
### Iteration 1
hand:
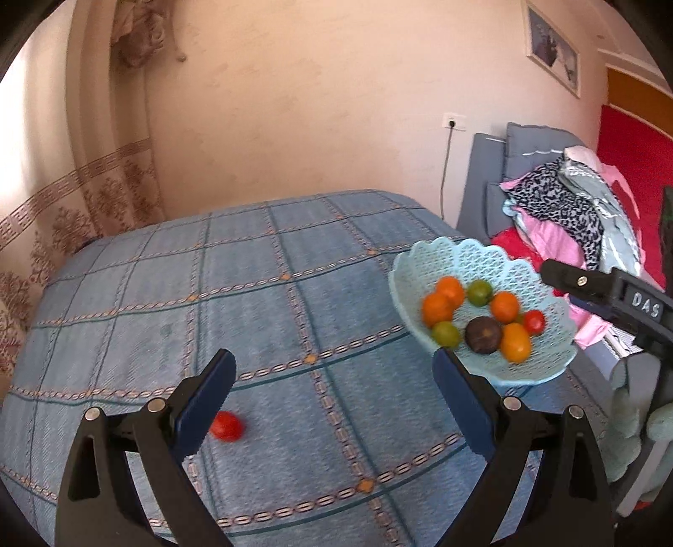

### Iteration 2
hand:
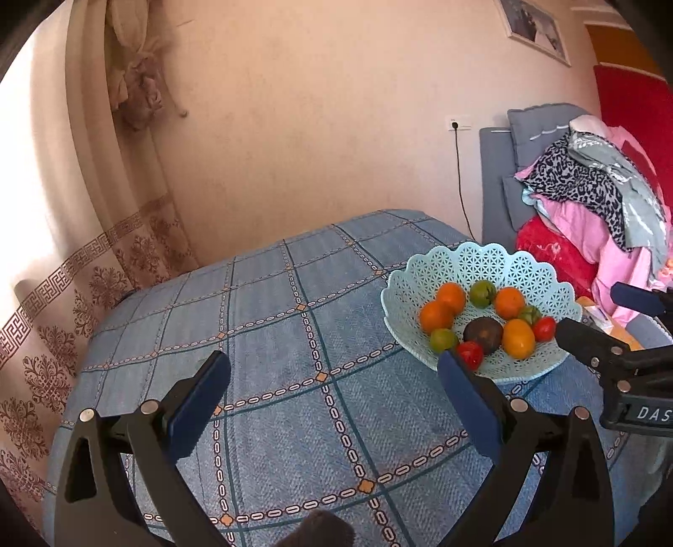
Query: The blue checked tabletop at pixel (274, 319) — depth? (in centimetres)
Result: about 35.5 cm
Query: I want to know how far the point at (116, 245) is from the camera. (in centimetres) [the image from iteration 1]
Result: about 38.8 cm
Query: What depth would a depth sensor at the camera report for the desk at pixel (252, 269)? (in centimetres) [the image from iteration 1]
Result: about 33.8 cm
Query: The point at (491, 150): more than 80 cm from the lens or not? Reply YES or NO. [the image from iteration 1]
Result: YES
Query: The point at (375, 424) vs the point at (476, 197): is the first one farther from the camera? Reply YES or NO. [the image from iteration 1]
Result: NO
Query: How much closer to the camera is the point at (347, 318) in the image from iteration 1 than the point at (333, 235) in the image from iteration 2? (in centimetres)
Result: 27.4 cm
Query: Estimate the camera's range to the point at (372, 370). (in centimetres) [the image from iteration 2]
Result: about 25.2 cm
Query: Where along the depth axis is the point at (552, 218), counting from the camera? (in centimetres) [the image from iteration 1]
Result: about 91.9 cm
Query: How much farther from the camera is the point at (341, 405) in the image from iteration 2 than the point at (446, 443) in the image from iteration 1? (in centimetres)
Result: 6.2 cm
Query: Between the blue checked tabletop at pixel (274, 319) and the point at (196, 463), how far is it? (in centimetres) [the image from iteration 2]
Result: about 22.1 cm
